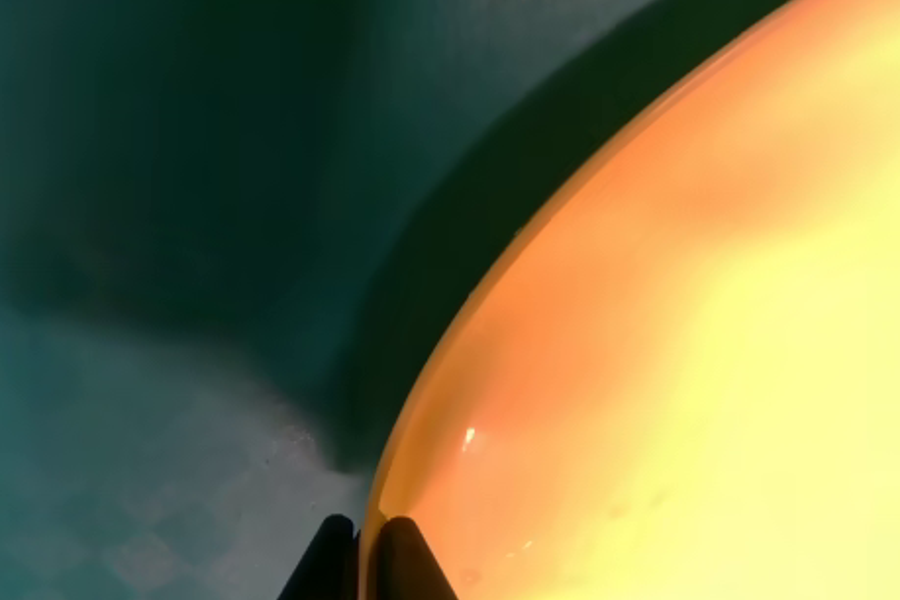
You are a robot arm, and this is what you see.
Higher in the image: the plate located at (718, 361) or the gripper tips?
The plate located at (718, 361).
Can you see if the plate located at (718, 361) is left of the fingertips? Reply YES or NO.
NO.
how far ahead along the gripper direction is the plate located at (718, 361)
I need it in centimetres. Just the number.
2.6
